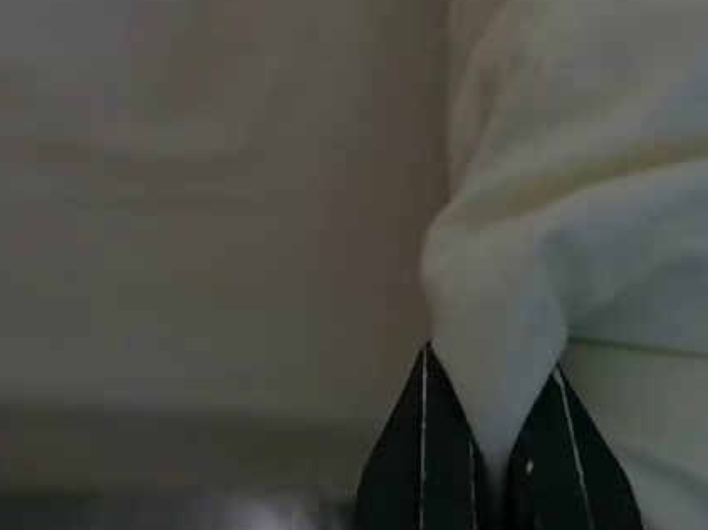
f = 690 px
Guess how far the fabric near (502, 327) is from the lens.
Approximately 75 millimeters.

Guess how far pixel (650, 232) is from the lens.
Approximately 80 millimeters.

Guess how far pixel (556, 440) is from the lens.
Approximately 73 millimeters.

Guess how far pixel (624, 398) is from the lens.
Approximately 90 millimeters.

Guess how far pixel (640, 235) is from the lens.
Approximately 80 millimeters.

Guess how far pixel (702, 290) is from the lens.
Approximately 87 millimeters.

